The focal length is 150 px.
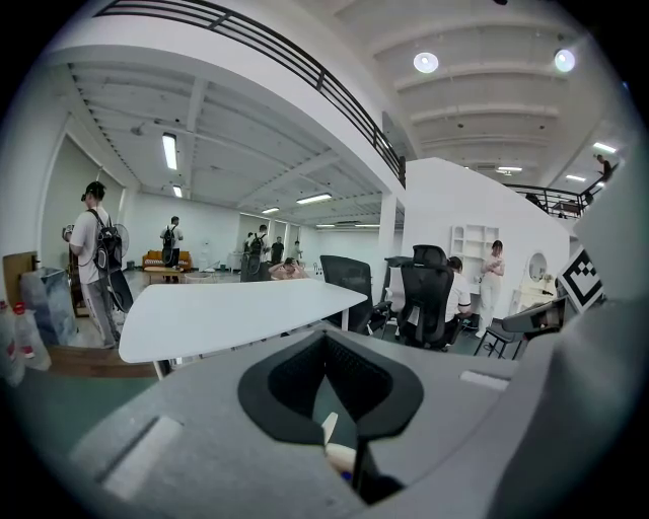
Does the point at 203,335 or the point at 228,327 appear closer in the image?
the point at 203,335

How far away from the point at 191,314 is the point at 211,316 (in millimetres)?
79

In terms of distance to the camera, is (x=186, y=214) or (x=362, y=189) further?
(x=186, y=214)

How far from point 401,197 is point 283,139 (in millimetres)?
2743

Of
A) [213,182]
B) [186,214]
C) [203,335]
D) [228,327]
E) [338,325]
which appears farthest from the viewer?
[186,214]

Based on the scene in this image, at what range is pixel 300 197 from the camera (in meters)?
4.447

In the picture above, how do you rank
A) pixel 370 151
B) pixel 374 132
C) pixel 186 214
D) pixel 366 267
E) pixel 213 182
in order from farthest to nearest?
pixel 186 214
pixel 213 182
pixel 374 132
pixel 370 151
pixel 366 267

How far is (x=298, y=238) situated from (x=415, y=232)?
381.8 centimetres

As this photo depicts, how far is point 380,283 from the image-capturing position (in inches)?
113.07

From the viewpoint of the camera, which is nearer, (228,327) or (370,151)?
(228,327)

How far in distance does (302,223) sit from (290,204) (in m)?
0.892

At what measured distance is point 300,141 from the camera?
1.990 metres

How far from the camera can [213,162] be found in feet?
8.132

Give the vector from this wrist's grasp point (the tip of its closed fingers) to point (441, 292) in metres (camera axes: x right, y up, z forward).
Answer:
(0.852, -0.211, 0.843)

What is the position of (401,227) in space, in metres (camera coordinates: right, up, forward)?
(2.863, 1.092, 5.345)

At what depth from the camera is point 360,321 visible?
42.24 inches

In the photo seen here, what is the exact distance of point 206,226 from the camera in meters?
4.633

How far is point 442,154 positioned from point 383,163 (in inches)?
204.37

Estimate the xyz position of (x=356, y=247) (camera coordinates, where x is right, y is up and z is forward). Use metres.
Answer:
(1.230, 0.341, 5.834)

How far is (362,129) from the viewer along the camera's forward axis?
7.515 ft

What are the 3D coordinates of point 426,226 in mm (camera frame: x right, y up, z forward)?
(2316, 686, 3085)

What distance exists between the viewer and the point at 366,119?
2.369 m

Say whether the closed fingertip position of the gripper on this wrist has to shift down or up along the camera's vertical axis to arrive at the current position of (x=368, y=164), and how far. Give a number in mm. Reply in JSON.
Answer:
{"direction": "up", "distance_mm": 1462}

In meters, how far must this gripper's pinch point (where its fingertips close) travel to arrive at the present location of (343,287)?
1.086

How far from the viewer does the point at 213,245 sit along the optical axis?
485.2cm

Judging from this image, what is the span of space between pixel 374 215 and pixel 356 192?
5.663 ft

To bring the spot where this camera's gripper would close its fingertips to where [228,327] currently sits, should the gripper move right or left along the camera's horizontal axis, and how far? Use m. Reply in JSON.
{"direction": "left", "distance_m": 0.313}
